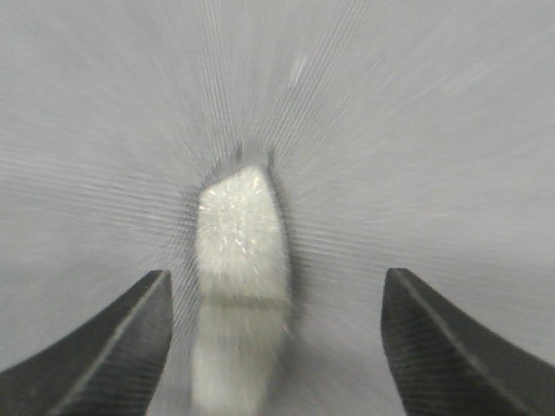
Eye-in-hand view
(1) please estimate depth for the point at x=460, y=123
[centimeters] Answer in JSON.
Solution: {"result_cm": 17.3}
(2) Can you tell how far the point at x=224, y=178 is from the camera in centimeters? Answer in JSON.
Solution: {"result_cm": 18.1}
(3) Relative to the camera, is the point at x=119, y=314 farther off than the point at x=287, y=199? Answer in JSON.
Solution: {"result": false}
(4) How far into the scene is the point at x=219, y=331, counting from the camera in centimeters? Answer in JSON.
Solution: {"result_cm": 18.7}
